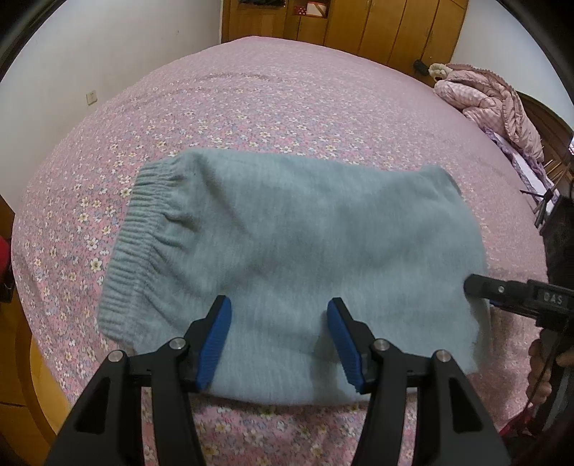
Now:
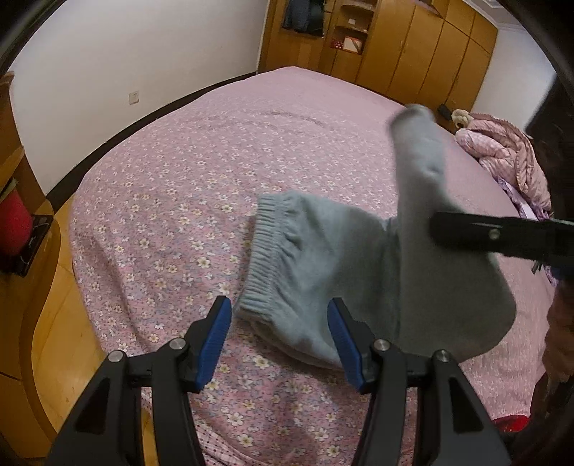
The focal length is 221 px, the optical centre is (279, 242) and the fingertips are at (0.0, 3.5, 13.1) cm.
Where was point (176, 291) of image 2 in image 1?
[77, 302]
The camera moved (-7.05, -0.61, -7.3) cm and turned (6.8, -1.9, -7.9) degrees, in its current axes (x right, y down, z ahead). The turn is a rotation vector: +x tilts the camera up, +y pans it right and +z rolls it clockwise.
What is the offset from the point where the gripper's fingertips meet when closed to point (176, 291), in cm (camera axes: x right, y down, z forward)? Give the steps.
In image 1: (77, 302)
Lens distortion: too large to triangulate
Depth by eye: about 19.1 cm
Right of the camera: about -9.8 cm
Down from the camera: about 4.6 cm
From the fingertips = (right, down, depth) - fingertips = (-9.8, 4.6, 19.1) - (0.0, 3.5, 13.1) = (-9.8, 1.1, 6.0) cm
If I closed now, would that point be between the fingertips? no
